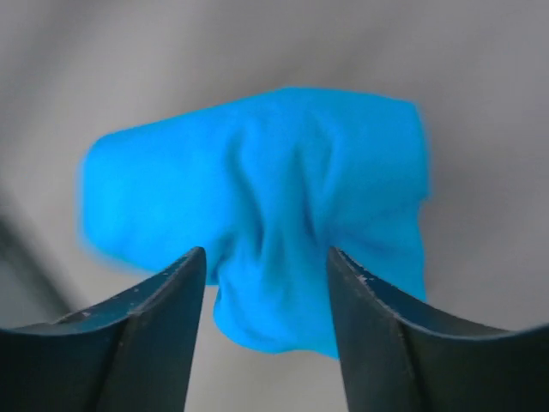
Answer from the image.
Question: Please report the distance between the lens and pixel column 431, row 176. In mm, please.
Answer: It's roughly 276 millimeters from the lens.

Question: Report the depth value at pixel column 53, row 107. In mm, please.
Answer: Its depth is about 386 millimeters.

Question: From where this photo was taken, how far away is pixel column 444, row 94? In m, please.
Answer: I'd estimate 0.270 meters.

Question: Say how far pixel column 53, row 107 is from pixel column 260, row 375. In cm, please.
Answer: Looks like 37.6 centimeters.

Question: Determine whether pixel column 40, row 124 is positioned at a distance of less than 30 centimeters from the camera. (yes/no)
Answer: No.

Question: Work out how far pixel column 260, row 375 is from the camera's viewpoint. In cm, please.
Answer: Around 33.0 centimeters.

